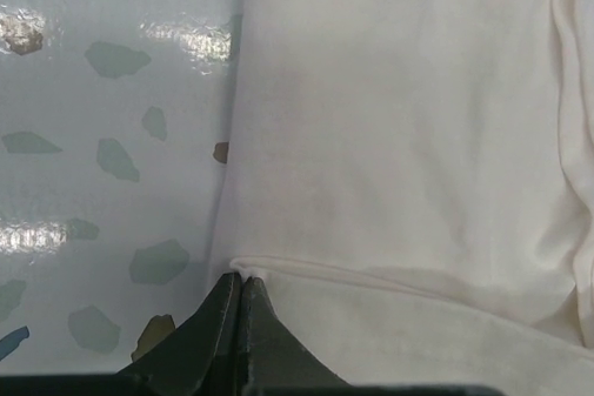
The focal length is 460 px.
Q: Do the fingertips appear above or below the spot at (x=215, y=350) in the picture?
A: The fingertips appear above the spot at (x=215, y=350) in the picture.
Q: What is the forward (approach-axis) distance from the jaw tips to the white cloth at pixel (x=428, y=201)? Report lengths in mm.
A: 28 mm or so.
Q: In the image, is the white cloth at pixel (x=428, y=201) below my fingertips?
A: No.
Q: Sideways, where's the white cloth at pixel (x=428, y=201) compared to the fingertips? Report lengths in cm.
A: From here, 6.5 cm to the right.
